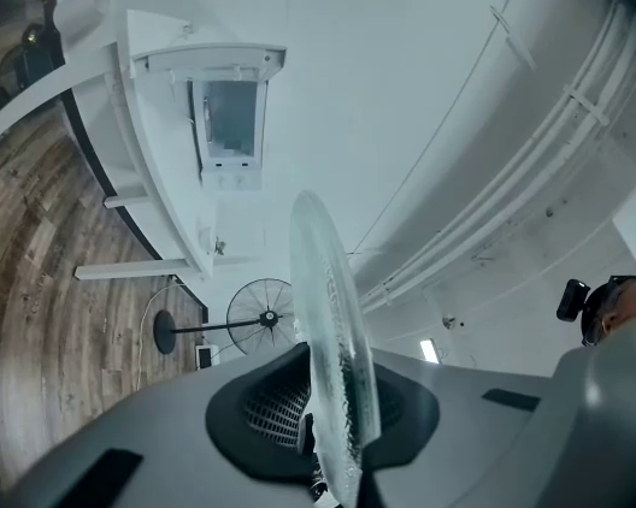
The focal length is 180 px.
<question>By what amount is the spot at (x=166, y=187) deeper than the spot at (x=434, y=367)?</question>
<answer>About 28.3 cm</answer>
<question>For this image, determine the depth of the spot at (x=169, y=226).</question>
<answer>About 44.9 cm</answer>
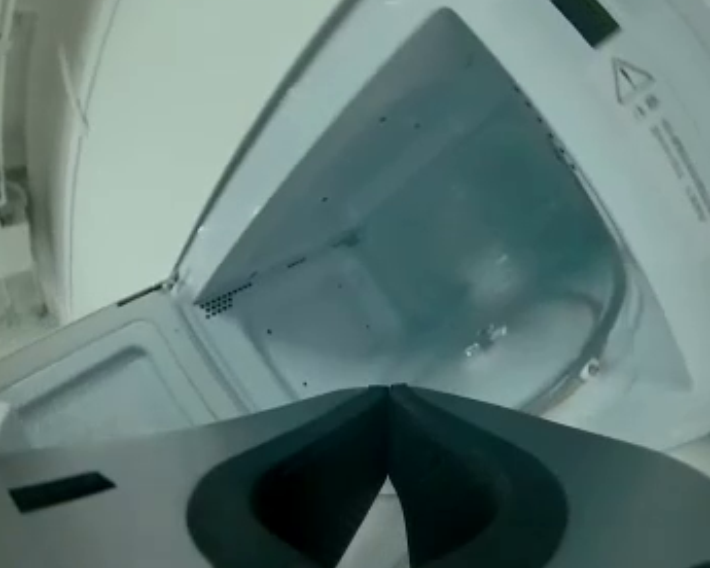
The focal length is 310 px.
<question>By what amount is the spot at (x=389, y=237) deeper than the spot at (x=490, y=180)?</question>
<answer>About 9.1 cm</answer>
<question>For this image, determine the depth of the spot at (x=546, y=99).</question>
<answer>About 7.9 cm</answer>
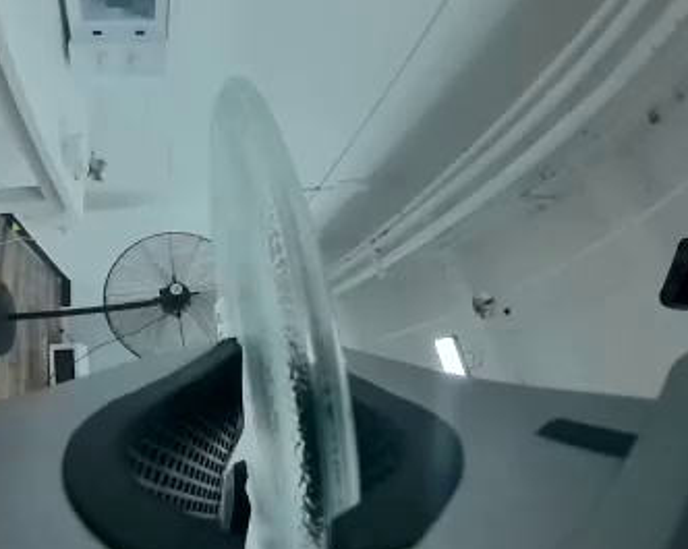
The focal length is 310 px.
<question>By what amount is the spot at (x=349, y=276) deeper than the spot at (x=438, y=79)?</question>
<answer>About 175.7 cm</answer>
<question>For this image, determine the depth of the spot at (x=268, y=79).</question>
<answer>About 113.1 cm</answer>
